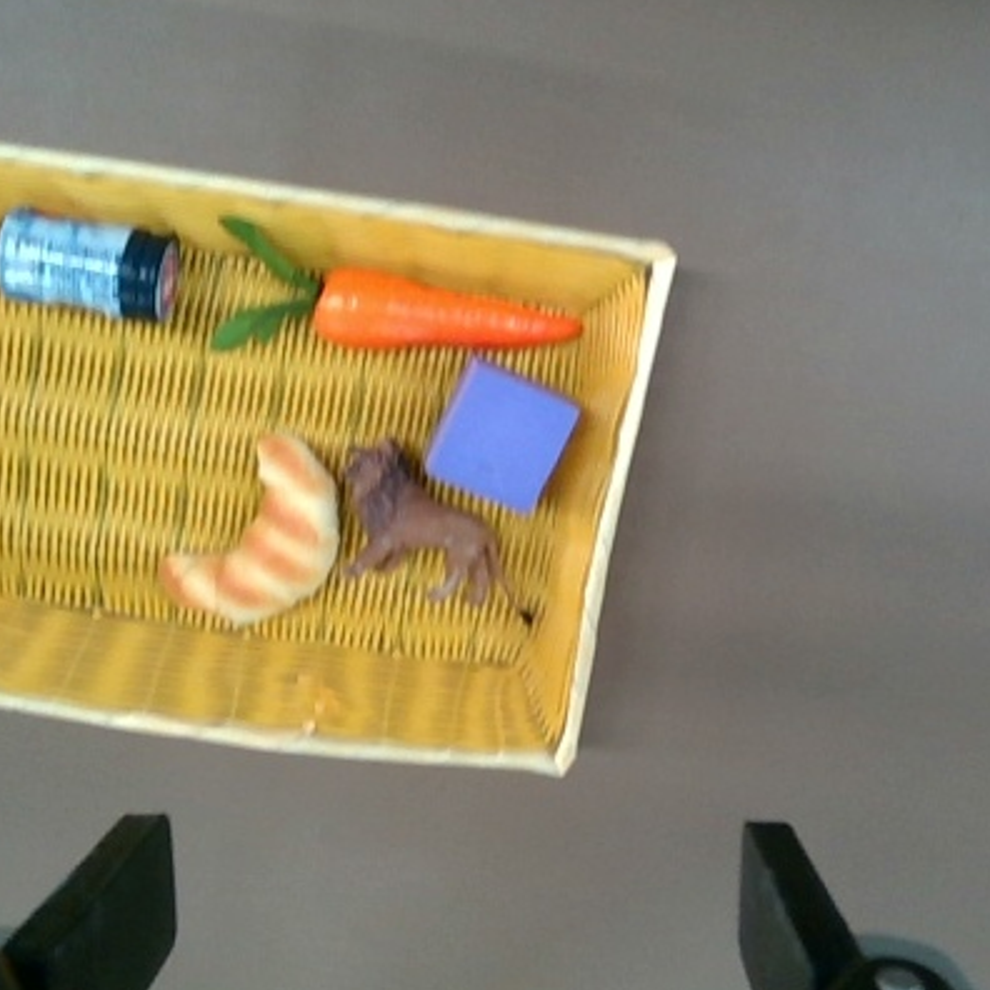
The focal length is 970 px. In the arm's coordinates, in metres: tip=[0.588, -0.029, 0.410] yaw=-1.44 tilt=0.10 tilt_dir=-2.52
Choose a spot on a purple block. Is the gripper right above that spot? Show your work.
Purple block: at (506, 426)
Going straight down, the gripper lands at: (470, 470)
Error right in the picture ≈ 0.018 m
Error up in the picture ≈ 0.023 m
Picture right, in the arm's axes = (cos(yaw), sin(yaw)) = (cos(-1.44), sin(-1.44)) = (0.130, -0.991)
Picture up, in the arm's axes = (-sin(yaw), cos(yaw)) = (0.991, 0.130)
Move = error right * picture right + error up * picture up = 0.018 * (0.130, -0.991) + 0.023 * (0.991, 0.130) = (0.025, -0.015) m
New position = tip + move = (0.588, -0.029) + (0.025, -0.015) = (0.613, -0.044) m
Length of the move = sqrt(0.025^2 + (-0.015)^2) = 0.029 m
Lined up (within 0.02 m)? 0.029 >= 0.02, so no
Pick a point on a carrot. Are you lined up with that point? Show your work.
Carrot: at (371, 311)
Going straight down, the gripper lands at: (470, 470)
Error right in the picture ≈ -0.051 m
Error up in the picture ≈ 0.081 m
Picture right, in the arm's axes = (cos(yaw), sin(yaw)) = (cos(-1.44), sin(-1.44)) = (0.130, -0.991)
Picture up, in the arm's axes = (-sin(yaw), cos(yaw)) = (0.991, 0.130)
Move = error right * picture right + error up * picture up = -0.051 * (0.130, -0.991) + 0.081 * (0.991, 0.130) = (0.074, 0.061) m
New position = tip + move = (0.588, -0.029) + (0.074, 0.061) = (0.662, 0.032) m
Length of the move = sqrt(0.074^2 + 0.061^2) = 0.096 m
Lined up (within 0.02 m)? 0.096 >= 0.02, so no
